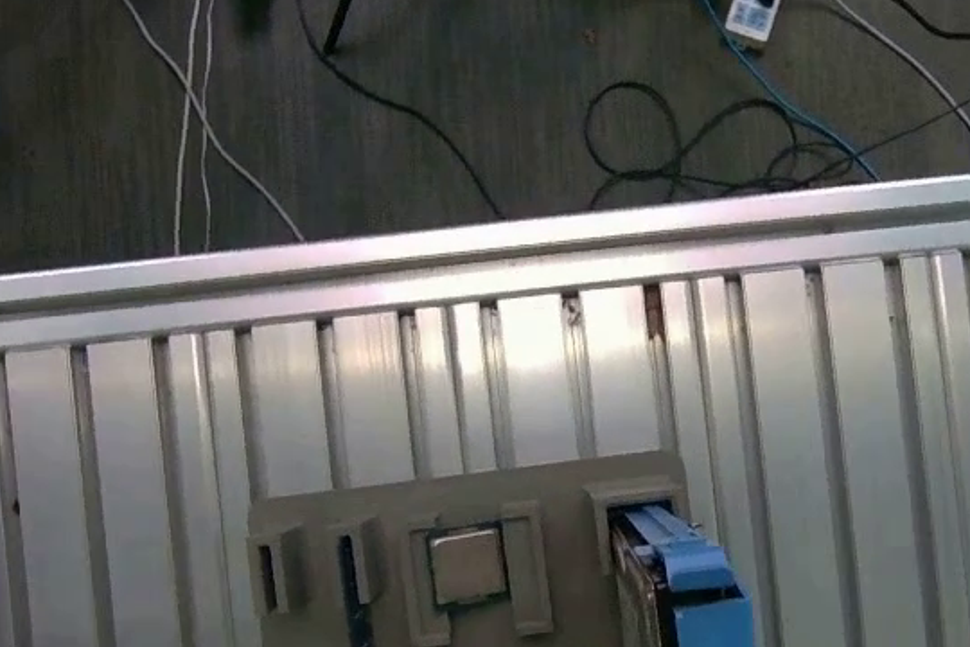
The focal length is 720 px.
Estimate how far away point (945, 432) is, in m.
0.349
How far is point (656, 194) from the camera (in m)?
1.194
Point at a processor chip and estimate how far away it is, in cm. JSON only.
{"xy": [467, 567], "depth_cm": 32.4}
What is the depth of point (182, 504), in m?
0.344
